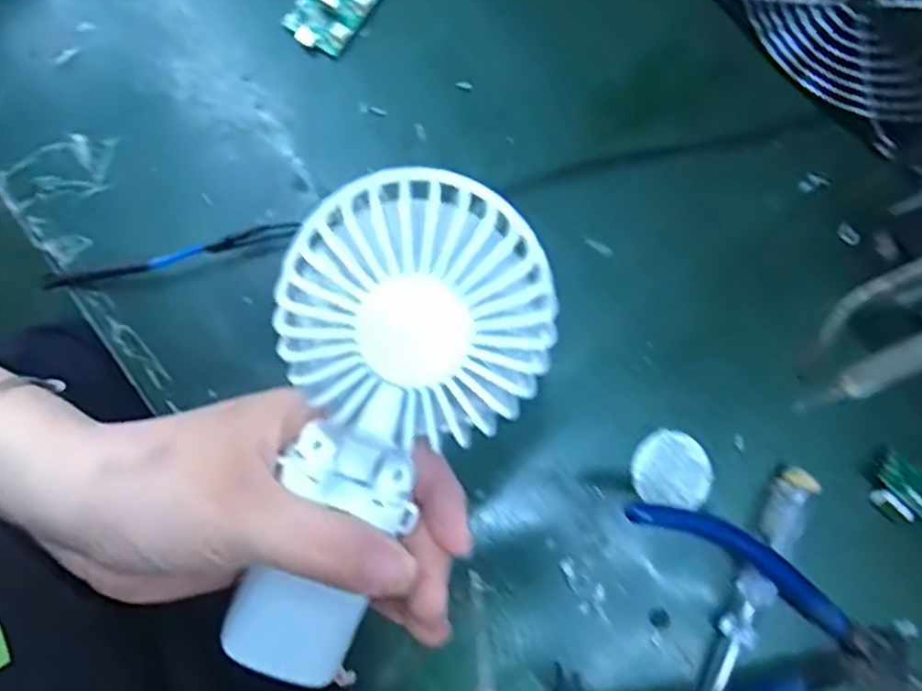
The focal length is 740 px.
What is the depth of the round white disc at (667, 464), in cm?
31.8
